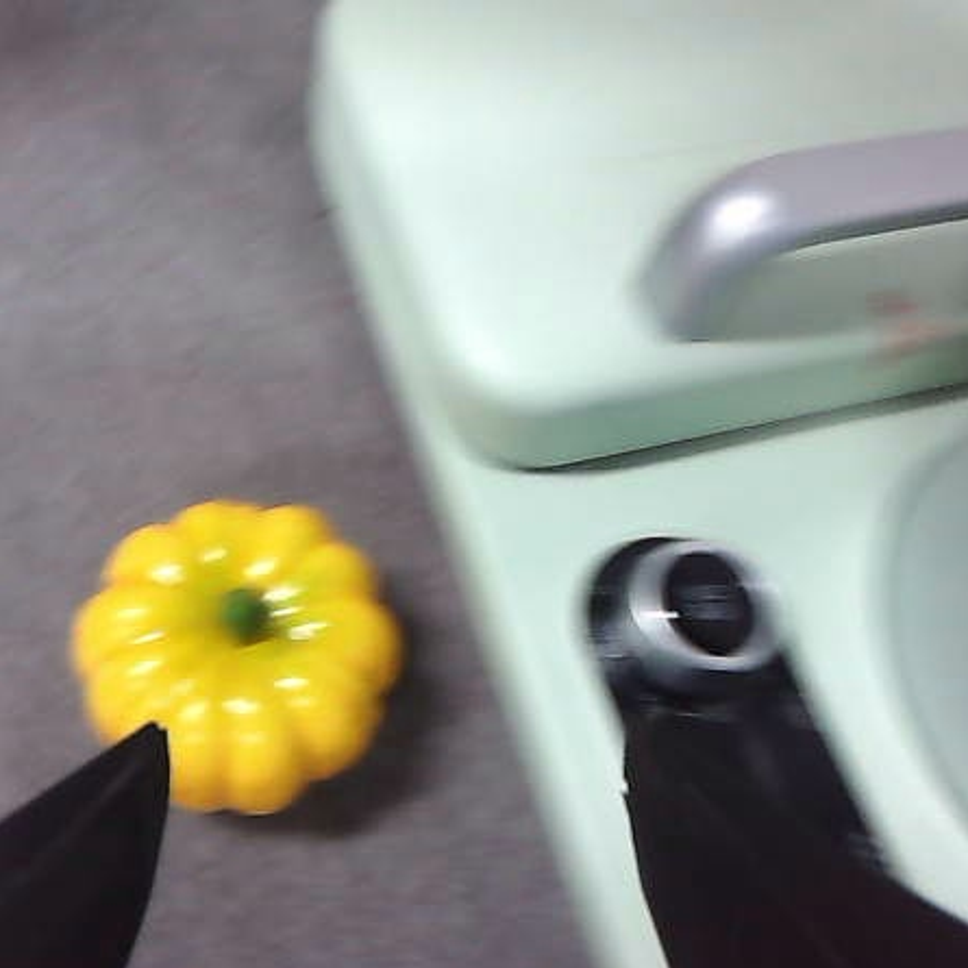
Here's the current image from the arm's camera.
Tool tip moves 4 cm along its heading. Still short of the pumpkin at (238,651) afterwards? yes
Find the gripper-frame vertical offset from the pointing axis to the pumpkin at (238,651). 4.4 cm down
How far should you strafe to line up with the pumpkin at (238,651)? 3.9 cm left
